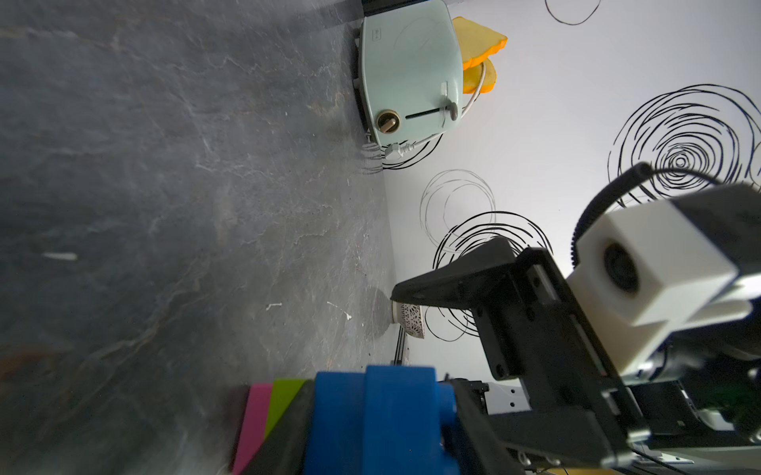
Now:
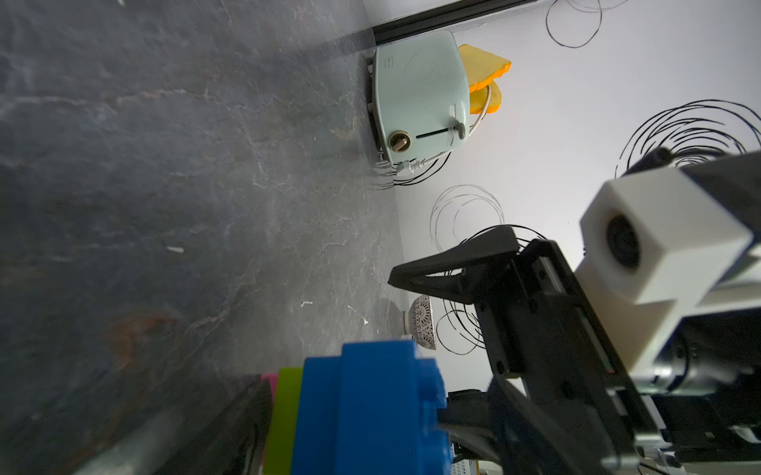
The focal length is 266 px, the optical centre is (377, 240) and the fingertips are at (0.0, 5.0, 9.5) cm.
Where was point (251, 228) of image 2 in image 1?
[193, 222]
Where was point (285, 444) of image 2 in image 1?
out of view
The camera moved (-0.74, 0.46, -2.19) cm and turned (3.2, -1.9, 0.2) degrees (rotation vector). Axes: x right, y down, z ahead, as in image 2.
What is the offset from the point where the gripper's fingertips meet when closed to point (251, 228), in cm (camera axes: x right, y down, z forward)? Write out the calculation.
Same point in image 1: (193, 222)
Lens distortion: small
Without the rotation = (193, 222) rotated by (-3.2, 1.9, -0.2) degrees = (206, 238)
Disparity in x = 206 − 251 = -45 px
Pixels from centre = 206 − 377 = -171 px
Depth = (focal length × move right − pixels from centre × move ahead) / disparity = (266 × (-0.74) − (-171) × (-2.19)) / (-45) = (-196.84 − 374.49) / (-45) = -571.33 / (-45) = 12.7 cm
Right of the camera = (x − centre x) × depth / focal length = (251 − 377) × 12.7 / 266 = -6.0 cm
Down from the camera = (y − centre y) × depth / focal length = (228 − 240) × 12.7 / 266 = -0.6 cm
Offset = (right, down, depth) − fingertips = (-6.0, -0.6, 12.7) − (0.0, 5.0, 9.5) = (-6.0, -5.6, 3.2) cm
Would closing now pinch that exact spot? no
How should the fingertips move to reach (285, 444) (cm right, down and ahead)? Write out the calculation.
Same point in image 1: out of view, so can't triangulate
Depth by eye ≈ 8.9 cm
Right of the camera ≈ -3.1 cm
Down from the camera ≈ 6.4 cm
Offset = (right, down, depth) − fingertips = (-3.1, 6.4, 8.9) − (0.0, 5.0, 9.5) = (-3.1, 1.4, -0.6) cm
Would closing now pinch that exact spot? maybe
